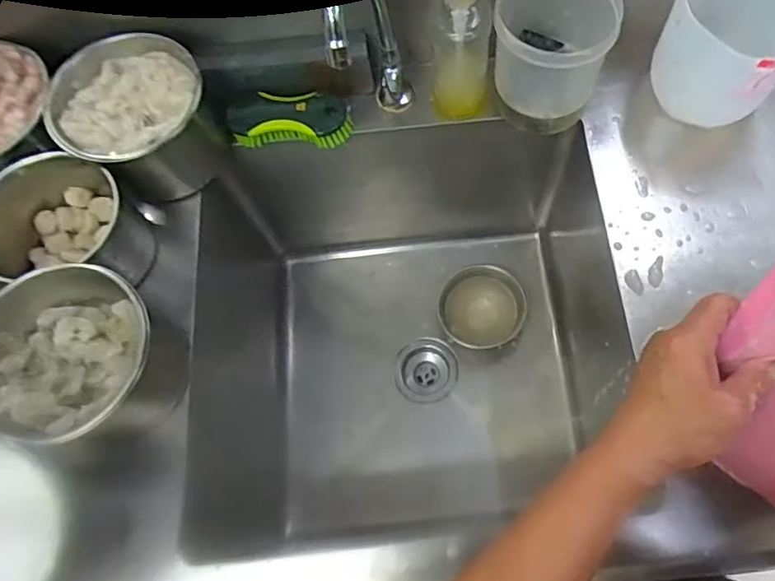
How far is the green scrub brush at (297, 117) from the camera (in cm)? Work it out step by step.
Edge pixels: (226, 120), (352, 120)
Physical size parallel to the image plane ≈ 16.4 cm
Size in the image = 352 - 226 = 126 px
Focal length ≈ 550 px
Distance from the camera = focal length * physical size / size in the image = 550 * 16.4 / 126 = 71.6 cm
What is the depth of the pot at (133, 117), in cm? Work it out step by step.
Edge pixels: (47, 133), (222, 133)
Physical size parallel to the image plane ≈ 21.6 cm
Size in the image = 222 - 47 = 175 px
Distance from the camera = focal length * physical size / size in the image = 550 * 21.6 / 175 = 67.9 cm
